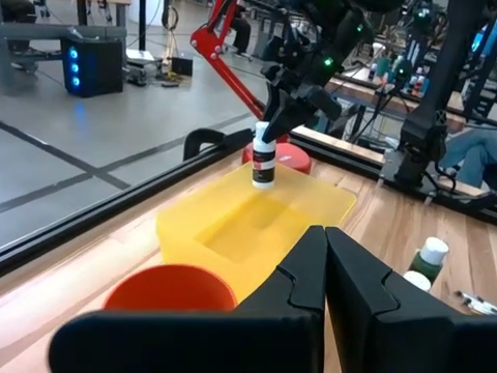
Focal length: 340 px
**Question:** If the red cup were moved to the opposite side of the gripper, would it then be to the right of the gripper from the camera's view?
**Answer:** yes

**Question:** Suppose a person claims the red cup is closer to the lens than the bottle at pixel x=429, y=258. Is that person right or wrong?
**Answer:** right

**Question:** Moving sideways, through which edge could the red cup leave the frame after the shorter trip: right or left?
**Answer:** left

